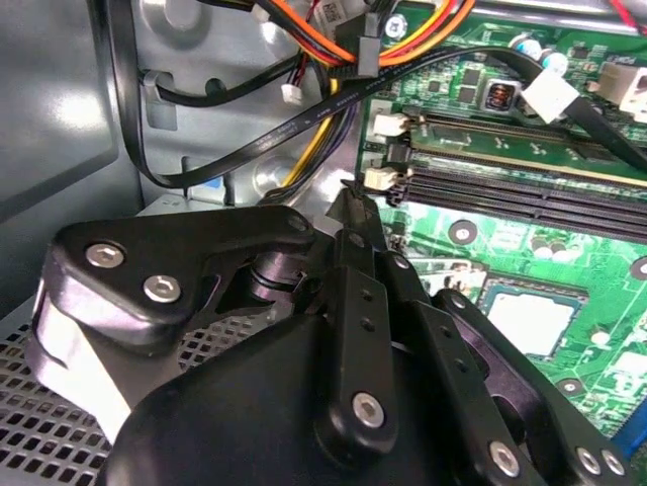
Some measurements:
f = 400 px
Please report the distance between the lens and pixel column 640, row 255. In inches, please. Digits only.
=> 6.3
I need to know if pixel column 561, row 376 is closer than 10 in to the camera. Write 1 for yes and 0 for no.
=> 1
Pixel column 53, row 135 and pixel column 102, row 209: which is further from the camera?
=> pixel column 102, row 209
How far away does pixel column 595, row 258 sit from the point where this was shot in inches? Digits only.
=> 6.5
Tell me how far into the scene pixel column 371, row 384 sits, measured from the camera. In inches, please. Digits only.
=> 2.7
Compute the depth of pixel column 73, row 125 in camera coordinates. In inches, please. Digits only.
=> 6.0
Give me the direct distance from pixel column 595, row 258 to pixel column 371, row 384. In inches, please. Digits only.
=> 5.6
